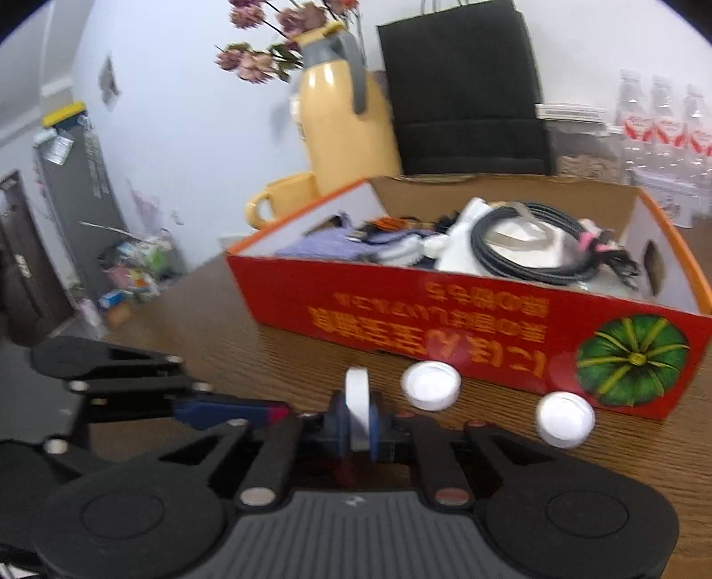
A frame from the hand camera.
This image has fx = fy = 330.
- camera range to the red cardboard box at (400, 303): 178 mm
- camera range to point (234, 305): 346 mm
- point (135, 185) camera distance: 1607 mm
- depth to the yellow mug at (285, 196): 518 mm
- farther-by point (471, 125) vs point (565, 407): 295 mm
- front-most of point (555, 381), point (587, 299): point (587, 299)
- point (397, 250) camera distance: 248 mm
